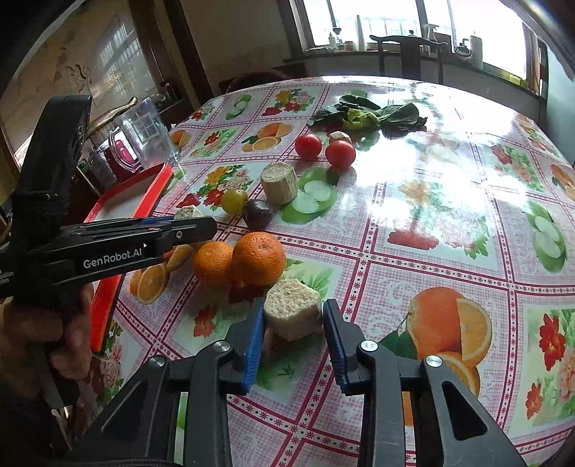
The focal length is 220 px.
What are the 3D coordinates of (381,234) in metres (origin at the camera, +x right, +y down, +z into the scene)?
(0.068, -0.010, 0.161)

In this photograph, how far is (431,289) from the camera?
124mm

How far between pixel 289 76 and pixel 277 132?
4.703ft

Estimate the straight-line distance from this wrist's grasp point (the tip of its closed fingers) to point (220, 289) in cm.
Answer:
6.5

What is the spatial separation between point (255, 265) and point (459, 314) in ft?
0.447

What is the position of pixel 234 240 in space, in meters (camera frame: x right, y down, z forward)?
(-0.052, -0.006, 0.190)

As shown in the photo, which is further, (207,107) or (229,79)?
(229,79)

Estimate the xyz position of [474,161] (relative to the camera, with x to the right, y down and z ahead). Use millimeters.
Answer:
(221, -105, 186)

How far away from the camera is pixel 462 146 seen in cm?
20.3

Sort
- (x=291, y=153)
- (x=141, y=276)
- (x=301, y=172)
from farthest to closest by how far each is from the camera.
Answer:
(x=291, y=153), (x=301, y=172), (x=141, y=276)

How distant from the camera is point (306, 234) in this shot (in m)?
0.177

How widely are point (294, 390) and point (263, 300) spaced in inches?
2.19

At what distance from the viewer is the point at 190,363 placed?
0.225ft

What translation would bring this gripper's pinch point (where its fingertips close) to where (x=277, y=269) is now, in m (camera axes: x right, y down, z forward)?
(-0.011, -0.022, 0.010)

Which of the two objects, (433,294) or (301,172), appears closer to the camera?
(433,294)

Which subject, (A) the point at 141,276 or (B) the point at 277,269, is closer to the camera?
(B) the point at 277,269

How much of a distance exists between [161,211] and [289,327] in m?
0.251

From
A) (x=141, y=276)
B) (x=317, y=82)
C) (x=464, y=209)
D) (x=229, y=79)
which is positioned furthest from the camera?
(x=229, y=79)

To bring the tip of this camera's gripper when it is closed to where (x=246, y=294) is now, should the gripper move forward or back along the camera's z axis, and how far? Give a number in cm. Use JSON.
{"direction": "forward", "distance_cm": 2.4}

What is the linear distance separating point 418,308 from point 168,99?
5.703 feet

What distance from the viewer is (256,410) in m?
0.101

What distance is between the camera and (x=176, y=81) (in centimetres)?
111.0

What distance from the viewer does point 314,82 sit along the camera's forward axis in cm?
36.7

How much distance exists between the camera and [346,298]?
13.6 centimetres

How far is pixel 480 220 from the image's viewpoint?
14.4 centimetres

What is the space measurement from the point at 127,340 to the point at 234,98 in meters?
0.517

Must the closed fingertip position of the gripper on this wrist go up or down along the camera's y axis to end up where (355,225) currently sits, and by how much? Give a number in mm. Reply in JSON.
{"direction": "up", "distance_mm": 54}
